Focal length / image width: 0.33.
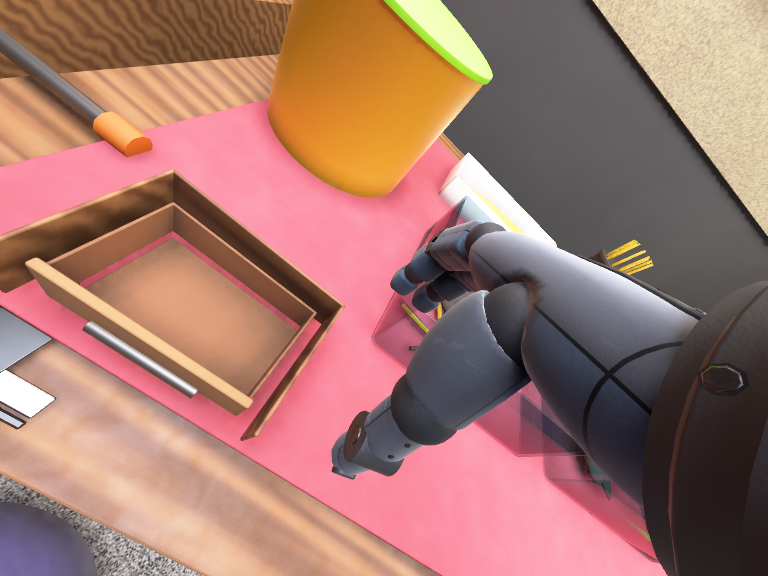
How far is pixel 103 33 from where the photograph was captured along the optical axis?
0.542m

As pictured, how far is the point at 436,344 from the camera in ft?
0.251

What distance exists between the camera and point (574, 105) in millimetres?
1261

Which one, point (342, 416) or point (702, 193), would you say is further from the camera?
point (702, 193)

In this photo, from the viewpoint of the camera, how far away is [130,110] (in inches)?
14.81

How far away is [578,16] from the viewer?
1093 millimetres

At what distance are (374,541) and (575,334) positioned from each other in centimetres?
37.5

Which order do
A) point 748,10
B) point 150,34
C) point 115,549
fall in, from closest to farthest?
1. point 150,34
2. point 115,549
3. point 748,10

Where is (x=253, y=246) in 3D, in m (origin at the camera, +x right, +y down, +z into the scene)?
(-0.142, -0.045, 0.302)

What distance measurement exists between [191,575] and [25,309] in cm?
87.9

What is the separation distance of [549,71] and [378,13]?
131.8 centimetres

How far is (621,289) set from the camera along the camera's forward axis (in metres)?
0.054

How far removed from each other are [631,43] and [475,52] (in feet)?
3.672

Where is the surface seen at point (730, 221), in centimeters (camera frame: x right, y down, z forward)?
(165.3, -31.7, 132.2)

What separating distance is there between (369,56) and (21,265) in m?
0.408

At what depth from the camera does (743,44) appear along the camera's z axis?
97.9 centimetres

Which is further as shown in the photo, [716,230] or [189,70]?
[716,230]

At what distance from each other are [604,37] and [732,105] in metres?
0.557

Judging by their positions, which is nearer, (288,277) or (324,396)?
(288,277)

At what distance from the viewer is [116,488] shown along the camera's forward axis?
222mm

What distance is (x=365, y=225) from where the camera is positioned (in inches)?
20.71

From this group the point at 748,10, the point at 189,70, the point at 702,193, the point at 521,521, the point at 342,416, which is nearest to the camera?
the point at 342,416

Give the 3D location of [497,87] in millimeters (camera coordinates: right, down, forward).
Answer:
(540, -955, 1319)
